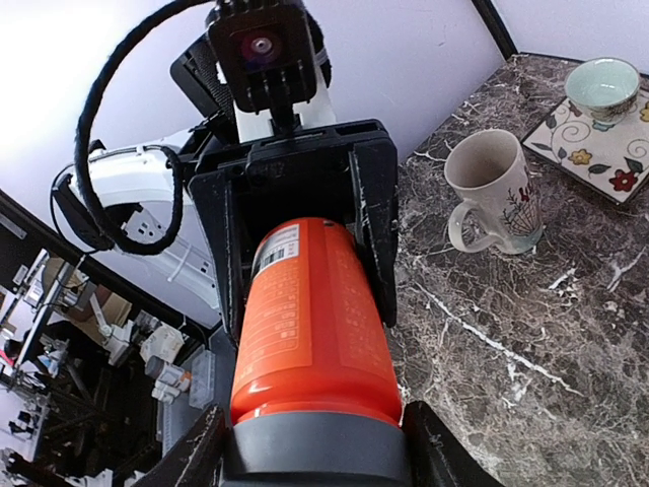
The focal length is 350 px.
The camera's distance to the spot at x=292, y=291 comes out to 11 centimetres.
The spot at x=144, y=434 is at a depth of 236 centimetres.
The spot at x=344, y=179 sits 17 centimetres from the camera.
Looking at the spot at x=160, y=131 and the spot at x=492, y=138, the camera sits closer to the spot at x=492, y=138.
